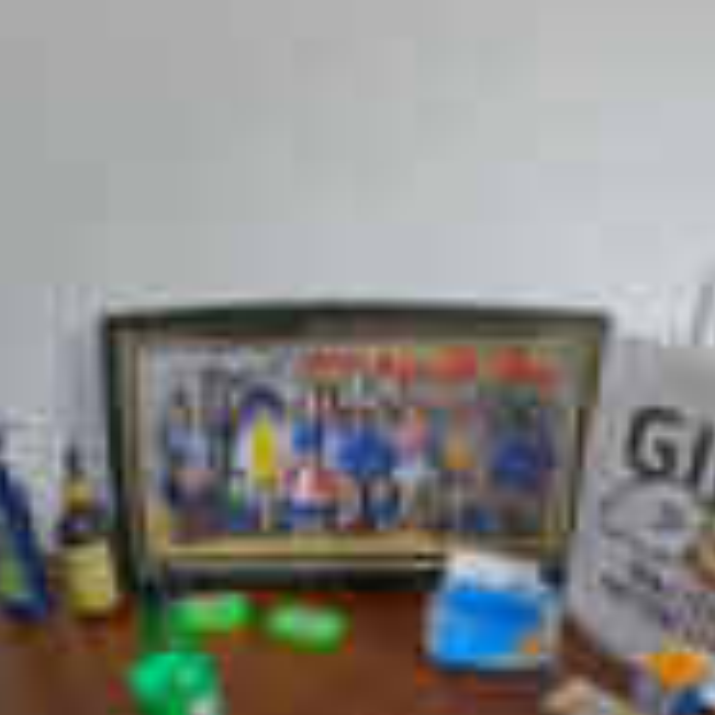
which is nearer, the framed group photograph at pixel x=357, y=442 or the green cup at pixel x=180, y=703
the green cup
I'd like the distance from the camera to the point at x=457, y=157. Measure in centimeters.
80.4 cm
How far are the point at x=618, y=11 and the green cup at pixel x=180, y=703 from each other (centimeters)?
90.6 cm
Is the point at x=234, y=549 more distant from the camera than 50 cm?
yes
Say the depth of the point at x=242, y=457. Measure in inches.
31.9 in
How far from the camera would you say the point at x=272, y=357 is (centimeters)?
81.0 cm
